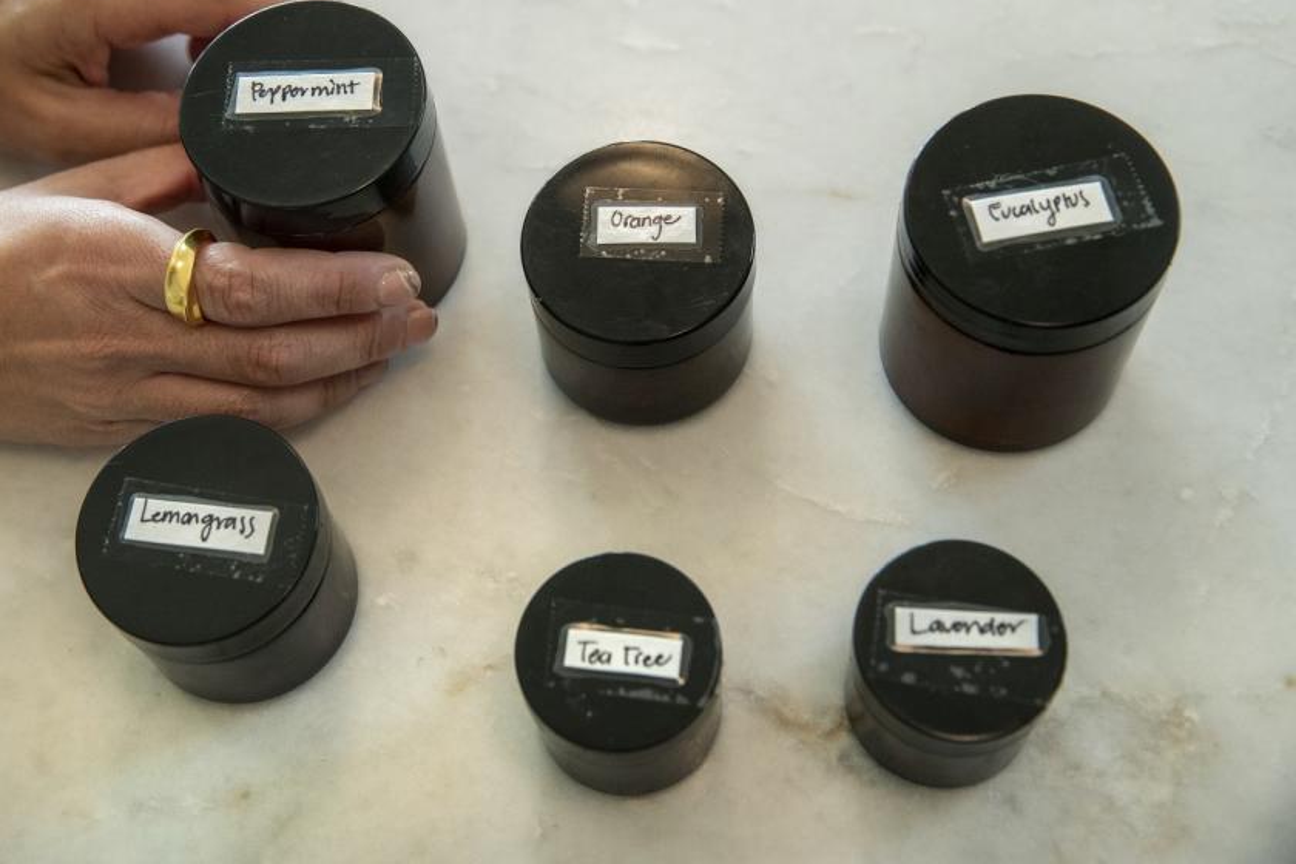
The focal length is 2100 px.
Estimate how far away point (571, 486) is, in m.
0.54
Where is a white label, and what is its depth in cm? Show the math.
Pixel: (199, 525)
Endpoints: (128, 517), (272, 533)
Size in the image = sqrt((272 - 128)**2 + (533 - 517)**2) = 145 px
Real size ~ 3.5 cm
Distance from the camera = focal length * real size / size in the image = 2100 * 3.5 / 145 = 50.7 cm
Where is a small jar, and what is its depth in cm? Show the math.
Pixel: (1025, 269)
Endpoints: (963, 442), (1083, 105)
Size in the image = sqrt((1083 - 963)**2 + (442 - 105)**2) = 358 px
Real size ~ 8.5 cm
Distance from the camera = focal length * real size / size in the image = 2100 * 8.5 / 358 = 49.9 cm
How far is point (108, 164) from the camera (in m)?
0.57
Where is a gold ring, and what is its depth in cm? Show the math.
Pixel: (185, 276)
Endpoints: (181, 320), (192, 230)
Size in the image = sqrt((192 - 181)**2 + (320 - 230)**2) = 91 px
Real size ~ 2.2 cm
Distance from the camera = focal length * real size / size in the image = 2100 * 2.2 / 91 = 50.8 cm
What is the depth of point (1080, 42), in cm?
59.6
